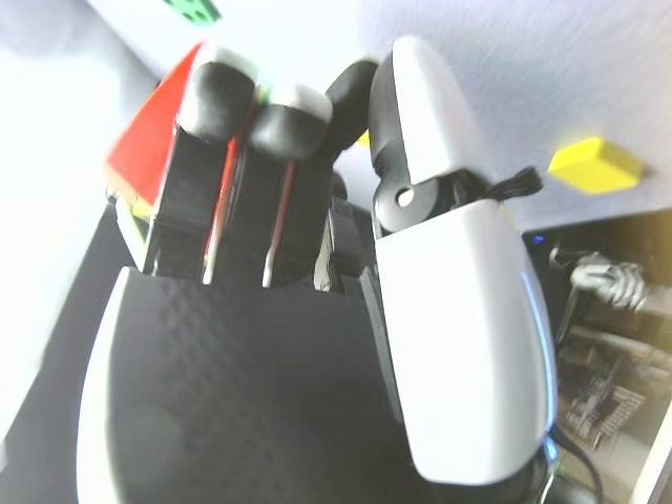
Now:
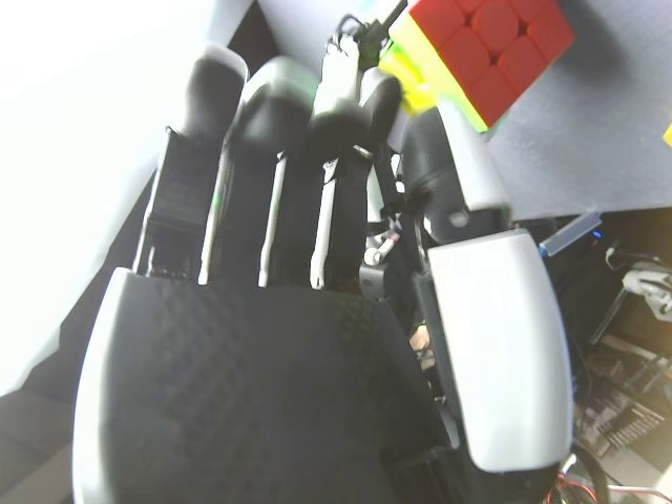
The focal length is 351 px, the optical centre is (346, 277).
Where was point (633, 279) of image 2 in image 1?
[581, 275]
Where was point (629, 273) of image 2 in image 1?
[576, 270]
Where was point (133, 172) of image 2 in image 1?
[60, 270]
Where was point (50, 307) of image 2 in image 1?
out of view
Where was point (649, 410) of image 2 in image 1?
[630, 391]
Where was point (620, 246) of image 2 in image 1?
[562, 245]
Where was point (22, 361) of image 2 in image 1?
out of view
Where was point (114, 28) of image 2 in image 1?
[15, 140]
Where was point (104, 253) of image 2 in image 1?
[41, 356]
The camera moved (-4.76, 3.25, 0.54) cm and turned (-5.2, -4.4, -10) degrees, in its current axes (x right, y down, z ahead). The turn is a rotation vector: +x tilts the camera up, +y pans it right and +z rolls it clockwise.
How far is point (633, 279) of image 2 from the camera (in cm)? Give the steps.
Match in image 1: (581, 275)
Lens distortion: too large to triangulate
Depth ≈ 122.0 cm
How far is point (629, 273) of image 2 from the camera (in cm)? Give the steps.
Match in image 1: (576, 270)
Lens distortion: too large to triangulate
Depth ≈ 123.9 cm
